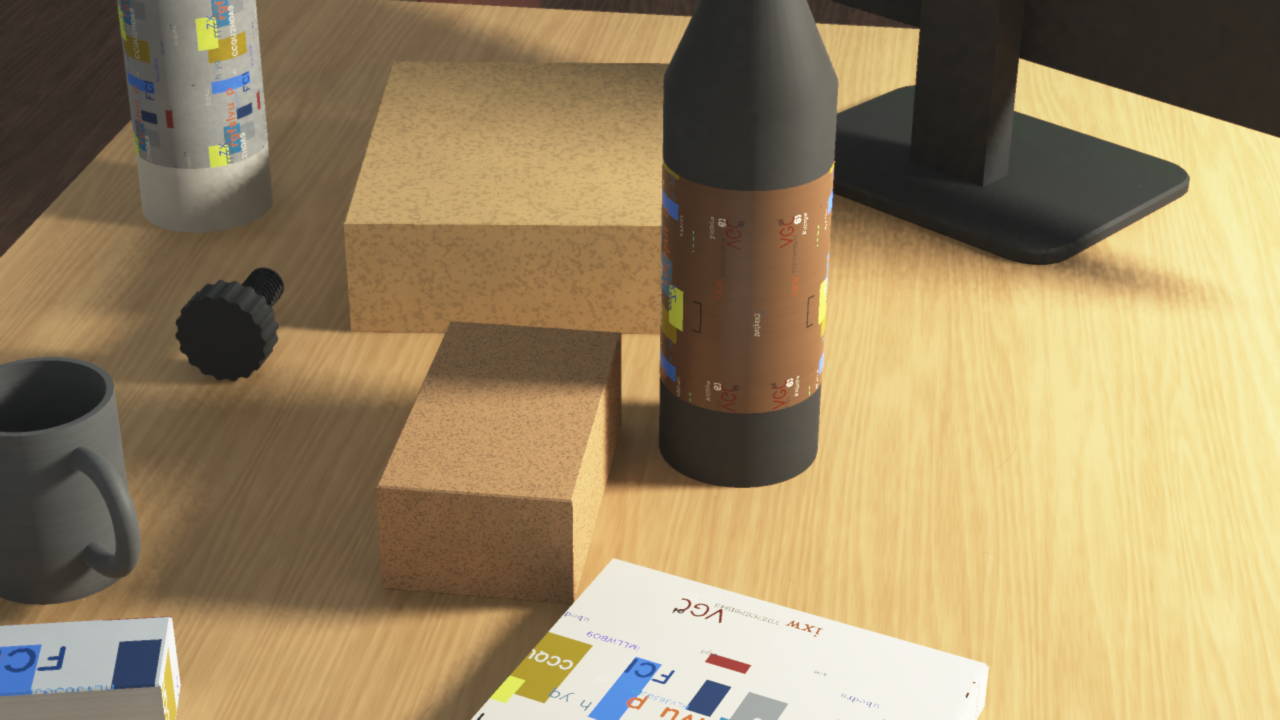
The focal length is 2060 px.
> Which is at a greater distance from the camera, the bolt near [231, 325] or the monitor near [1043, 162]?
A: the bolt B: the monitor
B: the monitor
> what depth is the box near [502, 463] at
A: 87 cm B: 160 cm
A: 87 cm
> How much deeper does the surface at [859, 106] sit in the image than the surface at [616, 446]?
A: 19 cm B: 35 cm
B: 35 cm
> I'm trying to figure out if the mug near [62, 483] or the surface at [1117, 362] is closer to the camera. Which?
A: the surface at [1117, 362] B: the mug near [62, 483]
B: the mug near [62, 483]
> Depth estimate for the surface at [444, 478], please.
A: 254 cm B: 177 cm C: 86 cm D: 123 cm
C: 86 cm
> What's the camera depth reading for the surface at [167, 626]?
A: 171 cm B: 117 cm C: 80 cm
C: 80 cm
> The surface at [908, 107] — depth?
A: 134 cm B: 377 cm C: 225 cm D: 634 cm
A: 134 cm
